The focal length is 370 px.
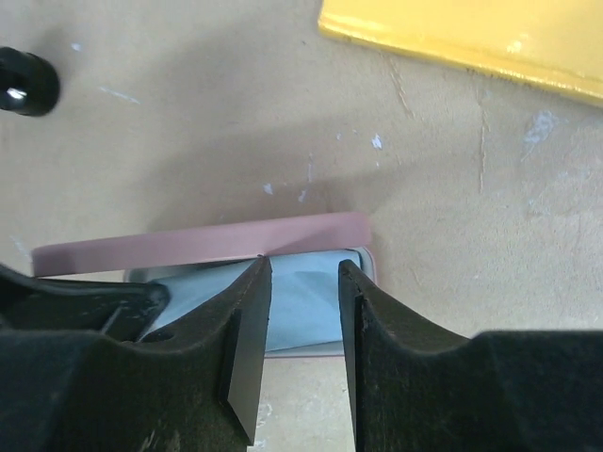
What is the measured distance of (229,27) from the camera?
0.743 feet

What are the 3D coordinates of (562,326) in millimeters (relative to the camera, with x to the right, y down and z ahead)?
(145, 54, 208)

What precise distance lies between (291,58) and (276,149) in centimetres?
5.4

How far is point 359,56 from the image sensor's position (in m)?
0.214

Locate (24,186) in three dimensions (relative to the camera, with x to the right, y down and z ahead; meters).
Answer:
(-0.206, -0.032, 0.266)

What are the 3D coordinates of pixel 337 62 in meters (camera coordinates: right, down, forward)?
(0.018, -0.099, 0.216)

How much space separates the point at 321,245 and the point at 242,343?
0.209ft

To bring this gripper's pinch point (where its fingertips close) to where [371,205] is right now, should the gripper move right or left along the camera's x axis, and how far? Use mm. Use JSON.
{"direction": "right", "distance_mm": 39}

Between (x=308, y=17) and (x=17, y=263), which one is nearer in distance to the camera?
(x=308, y=17)

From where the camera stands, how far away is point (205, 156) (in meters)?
0.237

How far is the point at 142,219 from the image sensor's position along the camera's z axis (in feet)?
0.820

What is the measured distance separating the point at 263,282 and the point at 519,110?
171 millimetres

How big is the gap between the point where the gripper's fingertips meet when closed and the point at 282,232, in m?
0.018

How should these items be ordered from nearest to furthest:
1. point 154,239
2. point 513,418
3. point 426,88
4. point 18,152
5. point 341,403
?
point 513,418, point 154,239, point 426,88, point 341,403, point 18,152

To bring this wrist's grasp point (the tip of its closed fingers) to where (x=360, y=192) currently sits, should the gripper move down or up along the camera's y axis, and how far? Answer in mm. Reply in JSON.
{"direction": "up", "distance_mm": 39}

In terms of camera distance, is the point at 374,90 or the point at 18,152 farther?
the point at 18,152

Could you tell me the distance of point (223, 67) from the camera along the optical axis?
0.229 metres

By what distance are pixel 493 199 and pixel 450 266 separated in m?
0.045

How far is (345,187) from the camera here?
223 mm

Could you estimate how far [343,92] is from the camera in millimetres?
218

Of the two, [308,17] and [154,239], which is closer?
[154,239]

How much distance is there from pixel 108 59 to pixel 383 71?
7.11 inches

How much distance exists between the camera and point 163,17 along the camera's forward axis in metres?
0.234

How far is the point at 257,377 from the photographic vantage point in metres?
0.120

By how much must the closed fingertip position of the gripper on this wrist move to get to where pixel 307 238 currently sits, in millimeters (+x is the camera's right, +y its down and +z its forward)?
(1, -13, 0)

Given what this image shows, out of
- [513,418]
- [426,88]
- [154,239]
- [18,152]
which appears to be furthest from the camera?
[18,152]

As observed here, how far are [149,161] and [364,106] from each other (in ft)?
0.472
